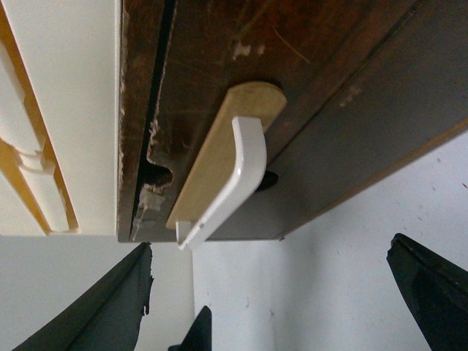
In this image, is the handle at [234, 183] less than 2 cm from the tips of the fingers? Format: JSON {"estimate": false}
